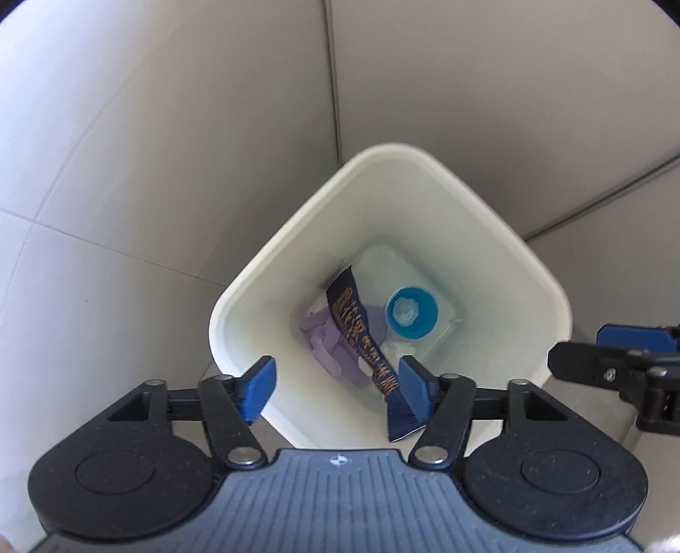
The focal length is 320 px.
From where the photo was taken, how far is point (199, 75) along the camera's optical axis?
0.184m

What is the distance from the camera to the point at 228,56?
191mm

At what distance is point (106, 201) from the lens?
186 millimetres

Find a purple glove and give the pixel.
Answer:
(325, 336)

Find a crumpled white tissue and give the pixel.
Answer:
(400, 349)

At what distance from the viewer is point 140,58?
0.427 ft

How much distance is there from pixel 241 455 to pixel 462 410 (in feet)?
0.189

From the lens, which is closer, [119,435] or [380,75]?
[119,435]

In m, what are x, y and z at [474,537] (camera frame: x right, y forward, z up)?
(0.024, 0.037, -0.042)

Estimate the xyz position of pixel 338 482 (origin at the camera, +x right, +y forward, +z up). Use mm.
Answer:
(0, 54, -38)

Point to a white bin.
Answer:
(489, 255)

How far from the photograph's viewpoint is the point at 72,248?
6.97 inches

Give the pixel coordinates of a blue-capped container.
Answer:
(410,313)

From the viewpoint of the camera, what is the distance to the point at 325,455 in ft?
0.200

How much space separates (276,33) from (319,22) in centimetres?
5.8

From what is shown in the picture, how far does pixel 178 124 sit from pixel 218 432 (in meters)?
0.234

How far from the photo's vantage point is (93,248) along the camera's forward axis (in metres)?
0.198

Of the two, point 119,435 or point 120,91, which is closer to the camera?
point 119,435

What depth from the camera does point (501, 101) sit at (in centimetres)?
21.0

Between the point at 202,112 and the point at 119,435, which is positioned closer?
the point at 119,435
